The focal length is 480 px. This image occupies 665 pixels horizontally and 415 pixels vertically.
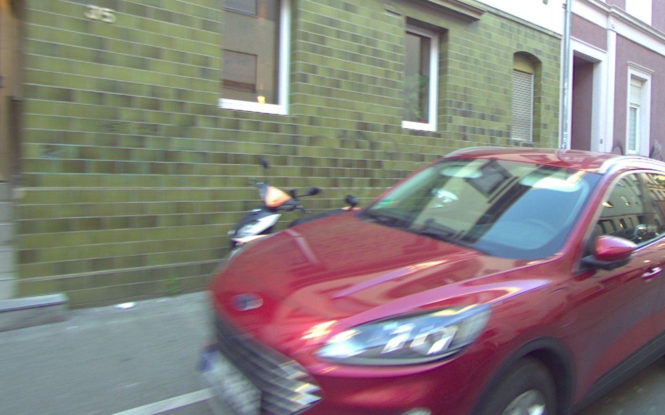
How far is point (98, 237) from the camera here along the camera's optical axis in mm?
4706

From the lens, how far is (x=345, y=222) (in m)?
3.15

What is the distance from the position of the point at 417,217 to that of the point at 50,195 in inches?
131

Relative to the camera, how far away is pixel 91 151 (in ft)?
15.2

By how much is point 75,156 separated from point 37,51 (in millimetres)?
913

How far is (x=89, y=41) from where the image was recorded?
452 centimetres

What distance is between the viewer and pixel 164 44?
4909 millimetres

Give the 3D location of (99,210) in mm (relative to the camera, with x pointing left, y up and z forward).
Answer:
(2148, -12, 4676)

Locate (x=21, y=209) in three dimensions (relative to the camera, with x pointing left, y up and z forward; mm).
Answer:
(2640, -6, 4376)

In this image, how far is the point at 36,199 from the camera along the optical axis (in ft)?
14.4

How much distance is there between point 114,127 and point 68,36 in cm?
85

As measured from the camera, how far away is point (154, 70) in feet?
16.0

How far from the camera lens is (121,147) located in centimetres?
477

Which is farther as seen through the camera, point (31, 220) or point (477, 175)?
point (31, 220)

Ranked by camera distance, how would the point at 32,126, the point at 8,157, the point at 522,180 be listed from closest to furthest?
the point at 522,180
the point at 32,126
the point at 8,157

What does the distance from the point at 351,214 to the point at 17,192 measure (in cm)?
298

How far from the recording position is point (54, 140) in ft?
14.7

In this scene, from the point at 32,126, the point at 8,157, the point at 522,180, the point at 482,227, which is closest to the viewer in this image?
the point at 522,180

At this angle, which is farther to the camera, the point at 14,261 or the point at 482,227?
the point at 14,261

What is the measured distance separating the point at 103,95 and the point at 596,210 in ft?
14.1

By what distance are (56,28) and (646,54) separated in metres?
13.1

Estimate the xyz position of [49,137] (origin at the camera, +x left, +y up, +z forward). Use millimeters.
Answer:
(2467, 611, 4428)
